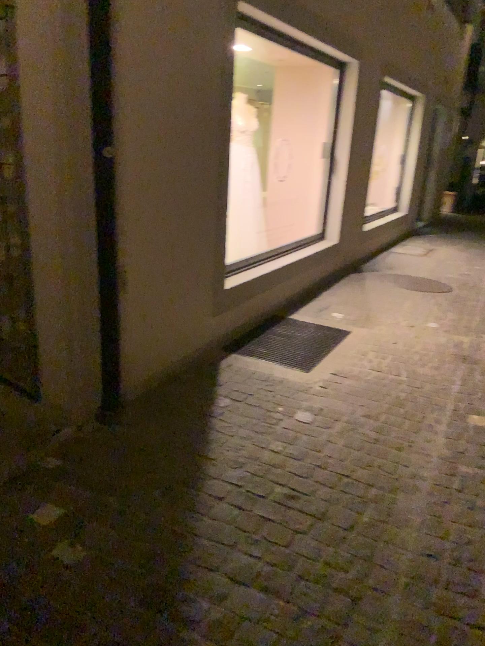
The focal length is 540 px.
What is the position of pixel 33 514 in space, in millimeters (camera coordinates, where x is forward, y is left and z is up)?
(1896, 737, -703)

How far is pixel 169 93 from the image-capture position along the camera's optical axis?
2.55 meters

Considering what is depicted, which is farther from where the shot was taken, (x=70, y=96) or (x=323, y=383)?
(x=323, y=383)

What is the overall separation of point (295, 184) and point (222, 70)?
1.79 meters

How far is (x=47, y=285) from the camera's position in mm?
2545

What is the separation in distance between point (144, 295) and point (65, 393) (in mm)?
605

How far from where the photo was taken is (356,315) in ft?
14.4

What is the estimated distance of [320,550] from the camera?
187cm

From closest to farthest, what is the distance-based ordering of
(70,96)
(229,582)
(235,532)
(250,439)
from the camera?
1. (229,582)
2. (235,532)
3. (70,96)
4. (250,439)

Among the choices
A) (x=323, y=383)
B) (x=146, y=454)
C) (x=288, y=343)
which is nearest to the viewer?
(x=146, y=454)

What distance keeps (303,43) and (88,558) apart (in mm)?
3731

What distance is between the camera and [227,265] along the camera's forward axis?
348 cm

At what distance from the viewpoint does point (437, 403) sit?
9.72 feet

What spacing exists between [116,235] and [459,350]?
2548 millimetres

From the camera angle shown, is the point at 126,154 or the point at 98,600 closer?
the point at 98,600

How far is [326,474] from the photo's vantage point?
7.51 ft

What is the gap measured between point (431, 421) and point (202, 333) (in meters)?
1.40

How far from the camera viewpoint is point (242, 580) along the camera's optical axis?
5.64 ft

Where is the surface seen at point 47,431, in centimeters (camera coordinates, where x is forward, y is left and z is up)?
(246, 89, -53)

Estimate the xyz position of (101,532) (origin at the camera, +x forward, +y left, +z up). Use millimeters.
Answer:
(1866, 488, -753)

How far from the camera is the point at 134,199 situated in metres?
2.48

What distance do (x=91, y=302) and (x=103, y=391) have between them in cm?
46

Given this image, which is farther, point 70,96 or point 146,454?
point 146,454
